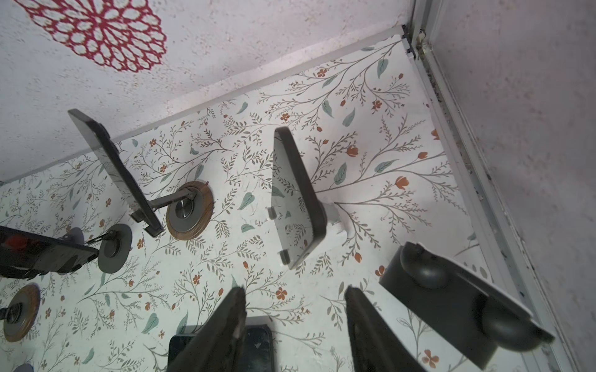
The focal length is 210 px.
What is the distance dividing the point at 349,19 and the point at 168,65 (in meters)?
0.328

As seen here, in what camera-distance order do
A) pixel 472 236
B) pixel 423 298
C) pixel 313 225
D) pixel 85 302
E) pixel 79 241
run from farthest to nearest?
pixel 79 241
pixel 85 302
pixel 472 236
pixel 423 298
pixel 313 225

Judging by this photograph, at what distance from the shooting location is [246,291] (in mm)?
284

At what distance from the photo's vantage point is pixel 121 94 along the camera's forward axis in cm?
42.4

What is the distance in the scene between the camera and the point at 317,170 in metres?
0.301

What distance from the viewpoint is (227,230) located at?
12.64 inches

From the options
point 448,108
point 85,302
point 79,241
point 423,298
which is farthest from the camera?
point 79,241

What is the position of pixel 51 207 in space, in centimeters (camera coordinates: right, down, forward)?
(-58.3, 6.0, 49.4)

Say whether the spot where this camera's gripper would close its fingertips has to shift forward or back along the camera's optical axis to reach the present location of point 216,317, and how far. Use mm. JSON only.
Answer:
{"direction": "back", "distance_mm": 22}

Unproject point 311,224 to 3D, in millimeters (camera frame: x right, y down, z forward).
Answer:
(8, 21, 105)

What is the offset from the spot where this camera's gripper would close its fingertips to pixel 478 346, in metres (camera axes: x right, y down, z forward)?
(0.122, 0.052, 0.043)

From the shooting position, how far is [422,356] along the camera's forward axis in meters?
0.208

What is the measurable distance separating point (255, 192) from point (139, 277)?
242 mm

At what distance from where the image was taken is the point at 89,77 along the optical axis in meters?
0.383

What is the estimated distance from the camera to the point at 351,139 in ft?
0.979

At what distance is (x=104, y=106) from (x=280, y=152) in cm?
52.6

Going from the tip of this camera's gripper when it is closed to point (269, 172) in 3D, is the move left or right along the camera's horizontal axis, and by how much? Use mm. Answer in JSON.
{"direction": "left", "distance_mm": 41}

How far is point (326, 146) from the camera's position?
308 millimetres

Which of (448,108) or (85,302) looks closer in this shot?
(448,108)

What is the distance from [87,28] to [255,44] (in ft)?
0.821

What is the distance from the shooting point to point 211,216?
1.107ft

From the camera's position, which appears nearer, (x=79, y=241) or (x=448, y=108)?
(x=448, y=108)

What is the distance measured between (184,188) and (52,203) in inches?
16.82

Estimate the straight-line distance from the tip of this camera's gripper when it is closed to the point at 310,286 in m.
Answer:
0.182

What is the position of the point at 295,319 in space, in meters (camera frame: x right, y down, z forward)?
(0.000, 0.159, 0.254)

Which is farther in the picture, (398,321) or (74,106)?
(74,106)

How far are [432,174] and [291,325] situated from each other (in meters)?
0.242
